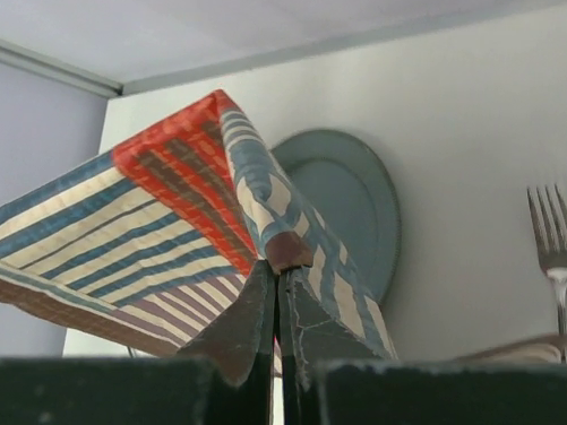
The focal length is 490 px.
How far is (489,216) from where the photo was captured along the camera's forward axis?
379mm

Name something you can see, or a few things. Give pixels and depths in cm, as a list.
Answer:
- fork (555, 246): 34.2 cm

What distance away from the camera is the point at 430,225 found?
411 mm

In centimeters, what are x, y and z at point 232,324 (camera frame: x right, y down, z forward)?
(-1.0, 2.1, 9.3)

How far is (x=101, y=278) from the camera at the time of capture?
344 mm

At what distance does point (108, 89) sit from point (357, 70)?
0.542m

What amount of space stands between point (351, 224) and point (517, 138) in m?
0.159

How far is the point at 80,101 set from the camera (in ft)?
2.853

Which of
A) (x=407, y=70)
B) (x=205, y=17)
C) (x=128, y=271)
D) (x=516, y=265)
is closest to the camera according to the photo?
(x=128, y=271)

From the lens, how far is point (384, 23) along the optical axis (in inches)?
18.66

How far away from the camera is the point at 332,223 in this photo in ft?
1.555

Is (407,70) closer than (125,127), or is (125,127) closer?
(407,70)

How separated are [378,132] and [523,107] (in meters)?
0.129

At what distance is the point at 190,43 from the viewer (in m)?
0.616

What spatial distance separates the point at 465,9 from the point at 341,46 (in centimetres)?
13.5

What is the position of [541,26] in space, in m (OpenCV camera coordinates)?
(0.199, -0.144, 0.376)

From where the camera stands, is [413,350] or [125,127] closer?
[413,350]

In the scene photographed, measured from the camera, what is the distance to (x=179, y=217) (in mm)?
300
